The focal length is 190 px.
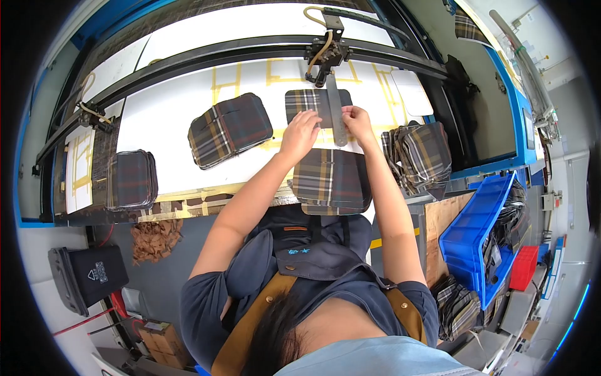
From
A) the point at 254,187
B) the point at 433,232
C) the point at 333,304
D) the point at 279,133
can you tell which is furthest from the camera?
the point at 433,232

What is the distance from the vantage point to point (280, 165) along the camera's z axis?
0.43m

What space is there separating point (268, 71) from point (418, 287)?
645 mm

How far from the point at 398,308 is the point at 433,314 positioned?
6.3 centimetres

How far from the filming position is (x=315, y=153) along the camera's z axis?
0.49 meters

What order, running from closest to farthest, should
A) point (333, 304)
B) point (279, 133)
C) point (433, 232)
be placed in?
point (333, 304), point (279, 133), point (433, 232)

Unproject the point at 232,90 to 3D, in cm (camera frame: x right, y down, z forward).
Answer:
(-22.2, -27.7, 47.2)

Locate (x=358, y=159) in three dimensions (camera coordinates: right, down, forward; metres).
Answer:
(0.131, -0.073, 0.506)

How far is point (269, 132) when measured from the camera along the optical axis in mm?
459

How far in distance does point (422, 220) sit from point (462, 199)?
0.797 feet

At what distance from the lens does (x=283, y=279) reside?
0.816 feet

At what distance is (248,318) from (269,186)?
290 mm

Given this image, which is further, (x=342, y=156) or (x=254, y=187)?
(x=342, y=156)

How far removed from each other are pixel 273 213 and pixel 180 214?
30.1cm

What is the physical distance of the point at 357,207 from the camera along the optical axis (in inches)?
19.71

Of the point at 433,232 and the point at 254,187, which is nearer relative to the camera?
the point at 254,187

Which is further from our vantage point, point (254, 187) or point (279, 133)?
point (279, 133)

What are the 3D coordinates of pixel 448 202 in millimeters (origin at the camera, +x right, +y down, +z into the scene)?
(531, 61, 598)

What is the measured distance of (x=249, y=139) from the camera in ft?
1.42

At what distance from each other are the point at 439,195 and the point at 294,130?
505 mm

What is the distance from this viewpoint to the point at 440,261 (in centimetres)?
56.8

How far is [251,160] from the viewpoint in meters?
0.46

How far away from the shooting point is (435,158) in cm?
45.2
